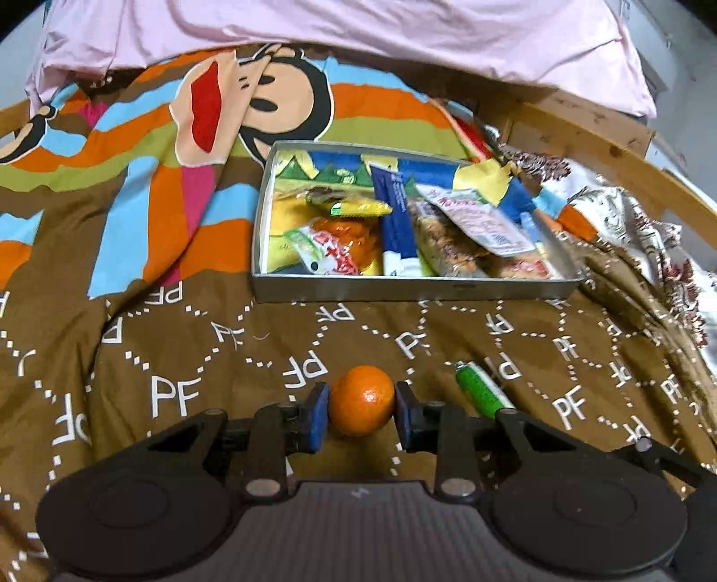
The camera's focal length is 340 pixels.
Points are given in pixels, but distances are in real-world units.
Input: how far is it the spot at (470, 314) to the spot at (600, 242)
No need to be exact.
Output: 11 inches
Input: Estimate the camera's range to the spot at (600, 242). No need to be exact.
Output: 15 inches
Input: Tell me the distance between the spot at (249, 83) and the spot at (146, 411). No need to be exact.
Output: 18 inches
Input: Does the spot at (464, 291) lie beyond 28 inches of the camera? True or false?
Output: False
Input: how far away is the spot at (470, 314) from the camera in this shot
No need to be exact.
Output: 12 inches
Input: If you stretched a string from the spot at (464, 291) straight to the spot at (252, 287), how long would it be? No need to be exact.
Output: 8 inches
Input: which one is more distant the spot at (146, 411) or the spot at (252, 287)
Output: The spot at (252, 287)
